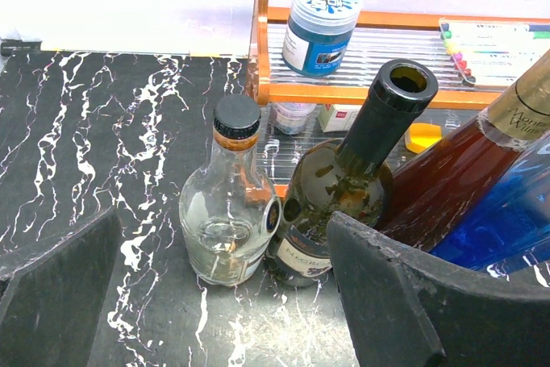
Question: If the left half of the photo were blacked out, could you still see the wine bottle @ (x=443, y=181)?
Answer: Yes

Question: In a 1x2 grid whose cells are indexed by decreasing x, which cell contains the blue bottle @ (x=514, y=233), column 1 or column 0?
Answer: Column 0

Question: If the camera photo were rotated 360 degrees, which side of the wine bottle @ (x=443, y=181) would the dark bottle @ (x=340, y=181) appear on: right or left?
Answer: Left

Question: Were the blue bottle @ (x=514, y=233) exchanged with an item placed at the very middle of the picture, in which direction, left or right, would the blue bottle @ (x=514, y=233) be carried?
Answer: Left

